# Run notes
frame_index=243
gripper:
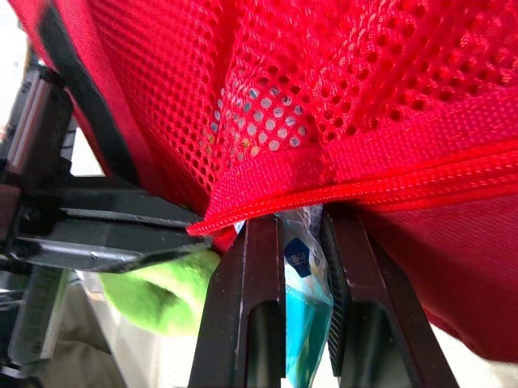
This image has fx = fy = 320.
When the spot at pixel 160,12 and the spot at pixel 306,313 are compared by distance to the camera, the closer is the spot at pixel 306,313.
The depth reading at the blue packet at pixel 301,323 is 79 millimetres.
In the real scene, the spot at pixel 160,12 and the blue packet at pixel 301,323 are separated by 110 millimetres, point to point.
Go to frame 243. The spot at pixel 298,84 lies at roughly 83 millimetres from the camera.
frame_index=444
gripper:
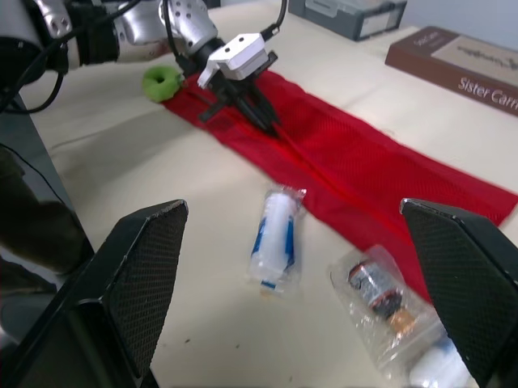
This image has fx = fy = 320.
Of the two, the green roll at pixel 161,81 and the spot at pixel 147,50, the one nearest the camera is the spot at pixel 147,50.
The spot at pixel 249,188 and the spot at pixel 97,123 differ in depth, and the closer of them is the spot at pixel 249,188.
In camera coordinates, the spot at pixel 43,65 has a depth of 295 millimetres.
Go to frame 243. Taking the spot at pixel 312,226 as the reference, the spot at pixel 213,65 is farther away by 24 millimetres.
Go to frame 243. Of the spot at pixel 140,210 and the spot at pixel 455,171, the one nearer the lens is the spot at pixel 455,171.
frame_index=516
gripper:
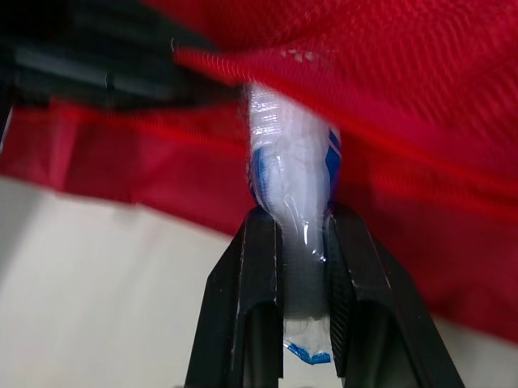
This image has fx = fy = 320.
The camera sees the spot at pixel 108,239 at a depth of 155 millimetres.
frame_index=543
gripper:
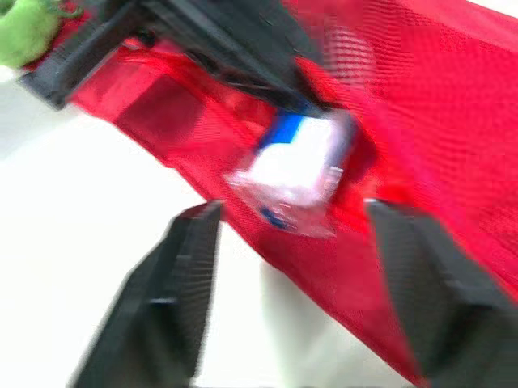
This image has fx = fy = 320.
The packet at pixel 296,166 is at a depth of 114 millimetres.
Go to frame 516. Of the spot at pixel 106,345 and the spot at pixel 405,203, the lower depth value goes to the spot at pixel 405,203.
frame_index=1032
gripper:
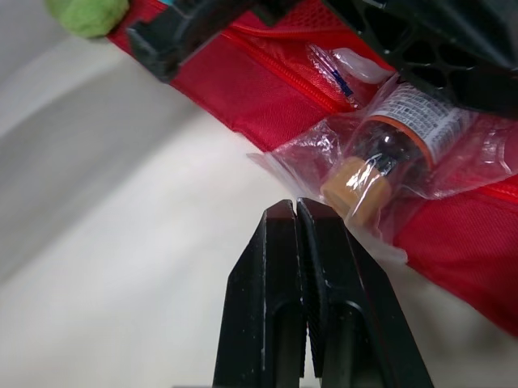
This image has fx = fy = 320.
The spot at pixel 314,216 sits 84 millimetres from the camera.
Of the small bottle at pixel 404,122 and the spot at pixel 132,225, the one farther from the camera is the spot at pixel 132,225.
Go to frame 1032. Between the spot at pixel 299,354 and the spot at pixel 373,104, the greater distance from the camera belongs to the spot at pixel 373,104.
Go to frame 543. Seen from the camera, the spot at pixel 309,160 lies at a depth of 114 millimetres.
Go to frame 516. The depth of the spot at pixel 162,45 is 87 millimetres.
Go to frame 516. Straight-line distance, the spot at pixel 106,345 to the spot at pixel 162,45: 126 millimetres.
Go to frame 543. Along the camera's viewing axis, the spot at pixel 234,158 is 153 millimetres out.
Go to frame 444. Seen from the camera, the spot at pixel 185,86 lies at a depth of 479 millimetres.
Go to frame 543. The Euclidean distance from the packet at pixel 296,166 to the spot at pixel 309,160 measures 5 millimetres.
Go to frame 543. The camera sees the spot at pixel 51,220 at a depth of 152 millimetres.
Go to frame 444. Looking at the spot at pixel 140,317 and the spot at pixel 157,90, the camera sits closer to the spot at pixel 140,317.
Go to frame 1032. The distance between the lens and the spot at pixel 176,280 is 129 millimetres.
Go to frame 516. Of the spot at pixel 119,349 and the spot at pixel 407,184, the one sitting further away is the spot at pixel 119,349.
